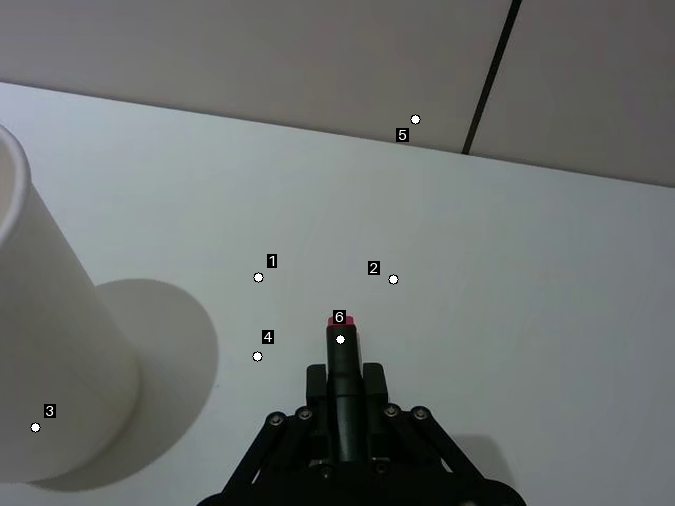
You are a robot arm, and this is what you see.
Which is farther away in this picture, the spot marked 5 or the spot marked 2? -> spot marked 5
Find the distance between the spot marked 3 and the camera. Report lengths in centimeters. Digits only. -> 11.7
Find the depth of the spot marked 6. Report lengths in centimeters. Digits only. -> 15.7
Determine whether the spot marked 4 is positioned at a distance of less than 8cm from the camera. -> No
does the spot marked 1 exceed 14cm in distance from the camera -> Yes
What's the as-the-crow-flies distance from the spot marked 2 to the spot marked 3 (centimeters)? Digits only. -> 15.8
